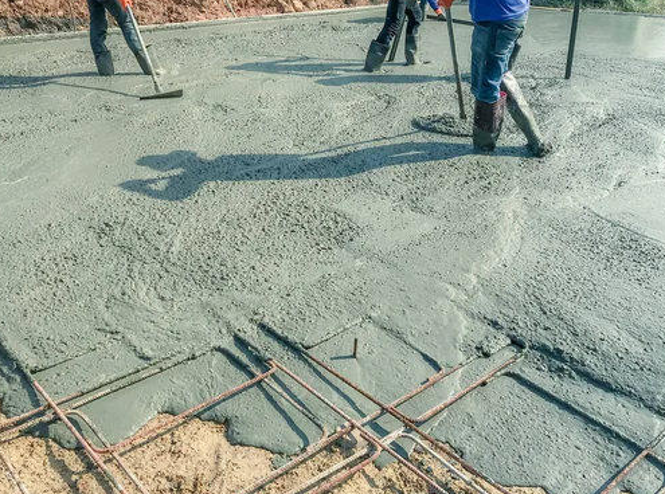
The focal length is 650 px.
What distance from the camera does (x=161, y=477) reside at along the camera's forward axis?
7.22ft

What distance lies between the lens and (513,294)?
3113 mm

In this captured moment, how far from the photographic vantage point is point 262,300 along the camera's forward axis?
10.3 ft

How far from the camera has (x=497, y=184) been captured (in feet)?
14.0

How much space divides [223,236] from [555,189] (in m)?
2.13

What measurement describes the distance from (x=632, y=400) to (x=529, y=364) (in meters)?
0.41

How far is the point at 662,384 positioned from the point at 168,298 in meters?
2.21

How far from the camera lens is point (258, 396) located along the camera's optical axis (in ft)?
8.41

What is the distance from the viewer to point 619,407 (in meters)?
2.45

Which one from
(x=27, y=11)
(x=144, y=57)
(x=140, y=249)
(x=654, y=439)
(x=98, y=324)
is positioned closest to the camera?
(x=654, y=439)

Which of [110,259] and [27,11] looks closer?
[110,259]

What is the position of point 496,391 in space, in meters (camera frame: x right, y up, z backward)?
(0.65, -0.57, -2.56)

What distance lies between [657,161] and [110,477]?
162 inches

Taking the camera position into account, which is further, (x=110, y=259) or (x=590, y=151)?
(x=590, y=151)

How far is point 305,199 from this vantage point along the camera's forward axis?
4123 millimetres

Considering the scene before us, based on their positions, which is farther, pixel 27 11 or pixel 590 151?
pixel 27 11

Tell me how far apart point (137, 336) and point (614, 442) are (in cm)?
199

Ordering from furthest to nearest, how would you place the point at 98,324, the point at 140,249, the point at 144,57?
the point at 144,57 → the point at 140,249 → the point at 98,324

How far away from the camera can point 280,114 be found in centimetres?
555

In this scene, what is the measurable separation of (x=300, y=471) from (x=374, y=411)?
15.4 inches

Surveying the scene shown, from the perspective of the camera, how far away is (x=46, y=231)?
3764 mm

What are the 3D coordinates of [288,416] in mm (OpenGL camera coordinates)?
(-167, -643, -2458)

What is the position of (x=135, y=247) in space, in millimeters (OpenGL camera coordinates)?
(-1083, -4, -3589)
